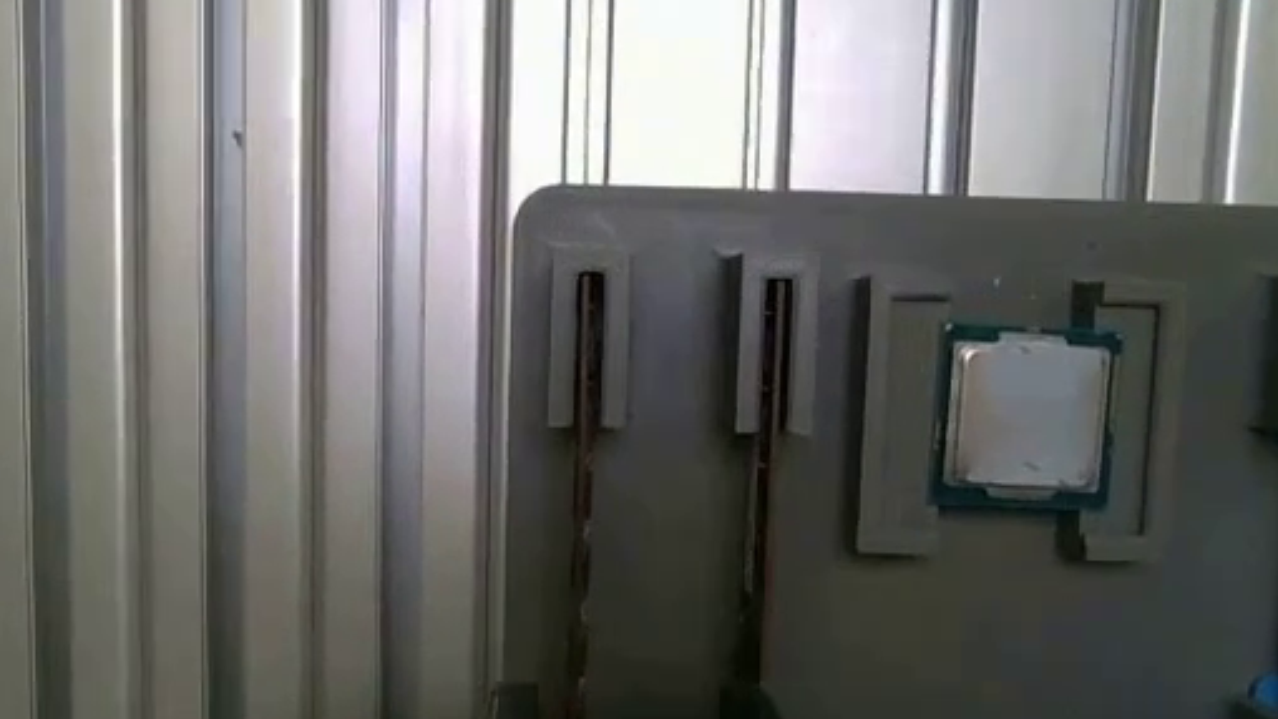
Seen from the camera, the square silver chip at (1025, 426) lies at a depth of 0.199 m.
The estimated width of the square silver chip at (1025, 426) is 0.032 m.
